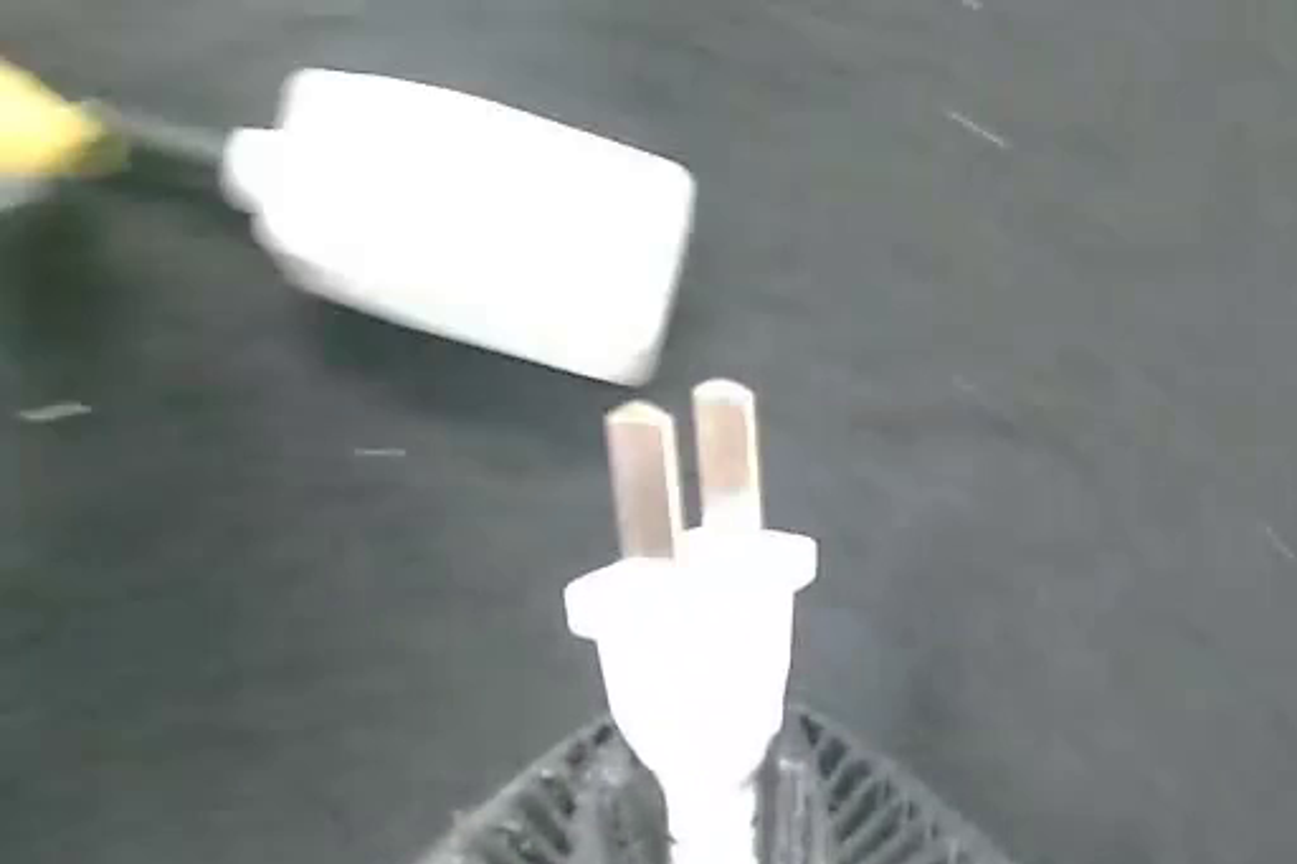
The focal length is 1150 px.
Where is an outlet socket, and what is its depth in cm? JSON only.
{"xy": [469, 214], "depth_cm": 15.8}
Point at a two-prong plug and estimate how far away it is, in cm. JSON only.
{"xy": [690, 622], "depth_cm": 11.1}
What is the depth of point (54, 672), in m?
0.16
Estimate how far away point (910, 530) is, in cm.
18.6
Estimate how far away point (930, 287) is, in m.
0.19
